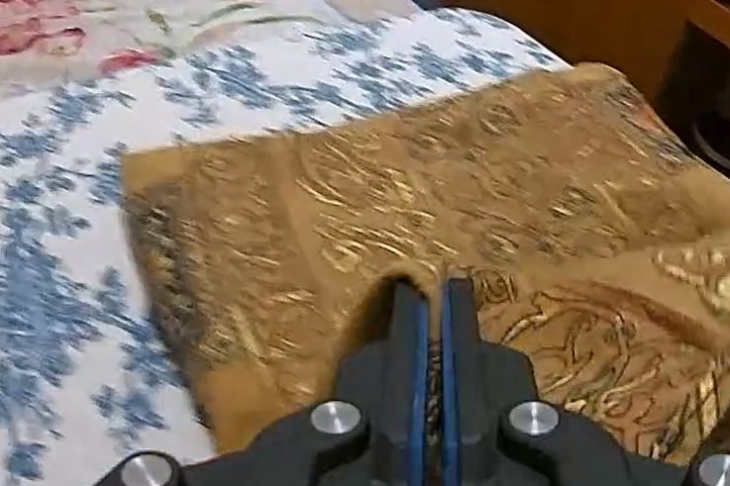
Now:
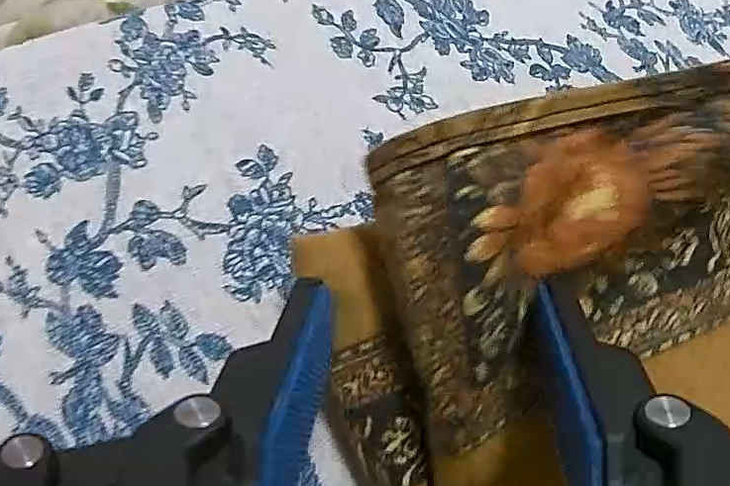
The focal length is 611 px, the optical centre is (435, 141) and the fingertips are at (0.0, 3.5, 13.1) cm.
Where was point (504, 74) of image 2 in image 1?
[267, 106]
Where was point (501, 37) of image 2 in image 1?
[271, 86]
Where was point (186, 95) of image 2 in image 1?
[85, 122]
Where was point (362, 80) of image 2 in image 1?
[178, 113]
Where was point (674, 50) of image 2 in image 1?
[406, 85]
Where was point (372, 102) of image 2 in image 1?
[182, 122]
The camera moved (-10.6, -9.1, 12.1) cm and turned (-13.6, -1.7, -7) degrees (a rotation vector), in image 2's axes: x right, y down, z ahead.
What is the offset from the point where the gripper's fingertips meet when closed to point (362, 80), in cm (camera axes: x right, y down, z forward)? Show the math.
In image 1: (178, 113)
Lens distortion: too large to triangulate
Depth by eye ~ 19.5 cm
Right of the camera = (x - centre x) * depth / focal length = (362 - 435) * 19.5 / 611 = -2.3 cm
Down from the camera = (y - centre y) * depth / focal length = (80 - 141) * 19.5 / 611 = -1.9 cm
From the fingertips = (right, down, depth) - fingertips = (-2.3, -1.9, 19.5) - (0.0, 3.5, 13.1) = (-2.3, -5.4, 6.4) cm
Between the fingers? no
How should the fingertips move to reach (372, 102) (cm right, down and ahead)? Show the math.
In image 1: (182, 122)
Lens distortion: too large to triangulate
Depth by eye ~ 19.1 cm
Right of the camera = (x - centre x) * depth / focal length = (372 - 435) * 19.1 / 611 = -2.0 cm
Down from the camera = (y - centre y) * depth / focal length = (102 - 141) * 19.1 / 611 = -1.2 cm
From the fingertips = (right, down, depth) - fingertips = (-2.0, -1.2, 19.1) - (0.0, 3.5, 13.1) = (-2.0, -4.7, 6.0) cm
Between the fingers? no
